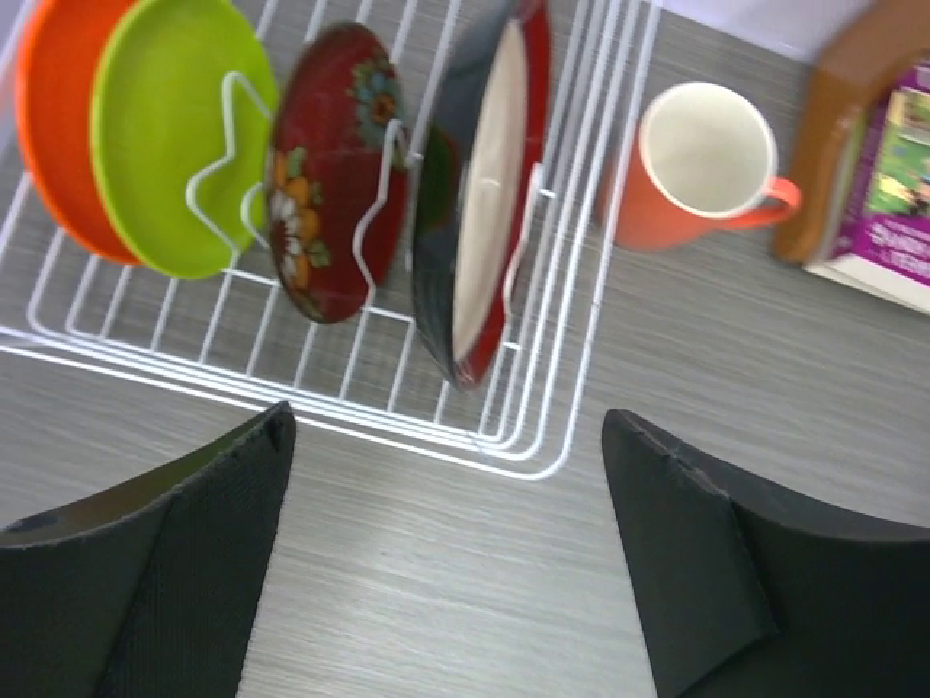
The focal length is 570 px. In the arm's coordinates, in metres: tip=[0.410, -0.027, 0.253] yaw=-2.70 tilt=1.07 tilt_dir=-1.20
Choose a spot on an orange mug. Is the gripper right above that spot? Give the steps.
Orange mug: pixel (702, 170)
Where the gripper would land: (410, 444)
Error right in the picture ≈ 0.188 m
Error up in the picture ≈ 0.177 m
Picture right, in the arm's axes = (cos(yaw), sin(yaw)) = (cos(-2.70), sin(-2.70)) = (-0.904, -0.427)
Picture up, in the arm's axes = (-sin(yaw), cos(yaw)) = (0.427, -0.904)
Move = error right × picture right + error up × picture up = 0.188 × (-0.904, -0.427) + 0.177 × (0.427, -0.904) = (-0.094, -0.240) m
Target = tip + move = (0.410, -0.027) + (-0.094, -0.240) = (0.316, -0.267) m
Length of the move = √((-0.094)² + (-0.240)²) = 0.258 m
Lined up (within 0.02 m)? 0.258 ≥ 0.02, so no
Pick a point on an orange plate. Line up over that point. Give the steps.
Orange plate: pixel (66, 35)
Where the gripper would land: (410, 444)
Error right in the picture ≈ -0.159 m
Error up in the picture ≈ 0.173 m
Picture right, in the arm's axes = (cos(yaw), sin(yaw)) = (cos(-2.70), sin(-2.70)) = (-0.904, -0.427)
Picture up, in the arm's axes = (-sin(yaw), cos(yaw)) = (0.427, -0.904)
Move = error right × picture right + error up × picture up = -0.159 × (-0.904, -0.427) + 0.173 × (0.427, -0.904) = (0.218, -0.088) m
Target = tip + move = (0.410, -0.027) + (0.218, -0.088) = (0.628, -0.115) m
Length of the move = √(0.218² + (-0.088)²) = 0.235 m
Lined up before the move (within 0.02 m)? 0.235 ≥ 0.02, so no
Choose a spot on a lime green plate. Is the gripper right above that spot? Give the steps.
Lime green plate: pixel (172, 50)
Where the gripper would land: (410, 444)
Error right in the picture ≈ -0.126 m
Error up in the picture ≈ 0.188 m
Picture right, in the arm's axes = (cos(yaw), sin(yaw)) = (cos(-2.70), sin(-2.70)) = (-0.904, -0.427)
Picture up, in the arm's axes = (-sin(yaw), cos(yaw)) = (0.427, -0.904)
Move = error right × picture right + error up × picture up = -0.126 × (-0.904, -0.427) + 0.188 × (0.427, -0.904) = (0.194, -0.116) m
Target = tip + move = (0.410, -0.027) + (0.194, -0.116) = (0.604, -0.143) m
Length of the move = √(0.194² + (-0.116)²) = 0.226 m
Lined up (within 0.02 m)? 0.226 ≥ 0.02, so no
